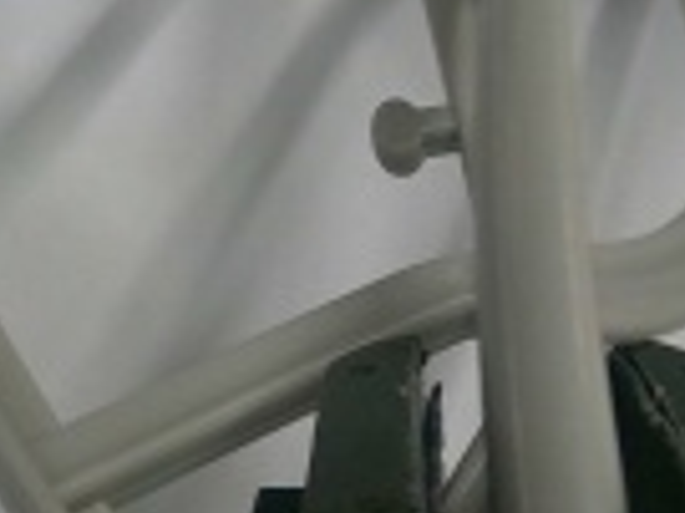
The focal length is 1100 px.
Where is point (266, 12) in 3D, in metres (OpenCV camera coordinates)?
(-0.015, -0.051, 0.238)

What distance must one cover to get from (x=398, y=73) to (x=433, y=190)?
0.032 meters

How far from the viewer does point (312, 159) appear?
214 mm

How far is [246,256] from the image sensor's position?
197mm

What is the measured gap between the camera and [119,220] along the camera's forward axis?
0.197 metres

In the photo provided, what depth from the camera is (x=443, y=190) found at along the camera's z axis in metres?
0.214

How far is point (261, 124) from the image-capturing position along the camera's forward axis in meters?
0.217

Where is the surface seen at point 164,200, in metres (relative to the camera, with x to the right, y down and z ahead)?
(-0.031, -0.010, 0.202)

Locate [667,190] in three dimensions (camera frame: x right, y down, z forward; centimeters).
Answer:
(6.7, -1.3, 22.4)

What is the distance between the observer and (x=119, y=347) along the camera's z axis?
0.181 metres

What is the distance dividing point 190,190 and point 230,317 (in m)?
0.029

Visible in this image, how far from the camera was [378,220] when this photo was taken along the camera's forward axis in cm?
20.6

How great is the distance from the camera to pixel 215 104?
219 mm

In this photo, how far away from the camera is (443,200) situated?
0.212 m
